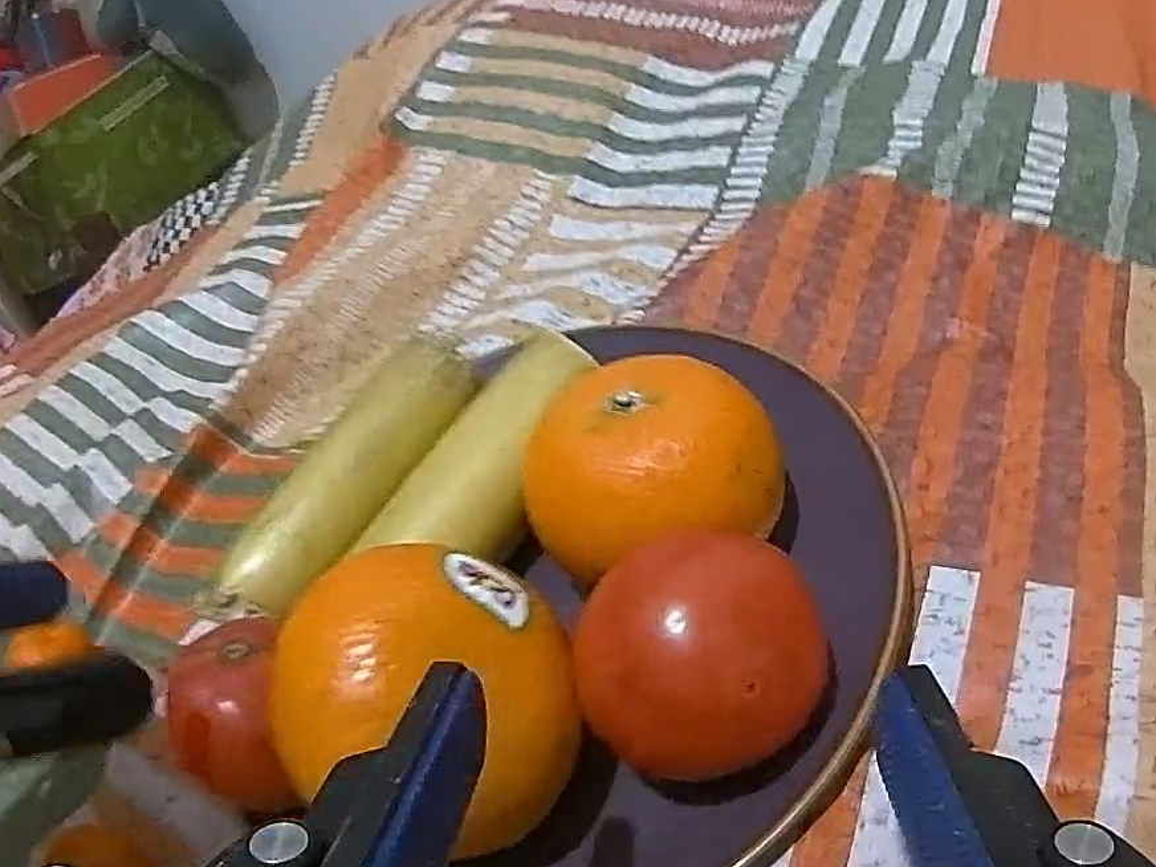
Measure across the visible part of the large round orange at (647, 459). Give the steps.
True size ≈ 6.2 cm
Endpoints: (523, 493), (771, 426)
Apparent size = √((771 - 523)² + (493 - 426)²) = 257 px
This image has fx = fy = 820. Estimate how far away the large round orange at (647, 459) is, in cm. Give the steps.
Distance from the camera = focal length · true size / apparent size = 820 · 6.2 / 257 = 19.8 cm
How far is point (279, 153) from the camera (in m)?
0.485
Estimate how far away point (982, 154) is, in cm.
30.0
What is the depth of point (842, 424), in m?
0.208
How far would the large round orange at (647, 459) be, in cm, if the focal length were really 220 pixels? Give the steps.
Distance from the camera = focal length · true size / apparent size = 220 · 6.2 / 257 = 5.3 cm
